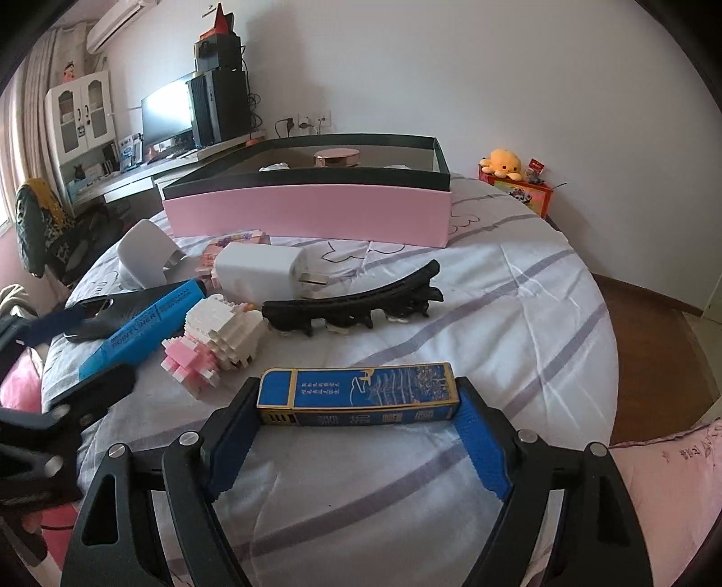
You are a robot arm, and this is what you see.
Question: Find a charger and give the pixel.
Answer: (257, 271)

Question: Where in the image can you see a hair clip?
Answer: (356, 303)

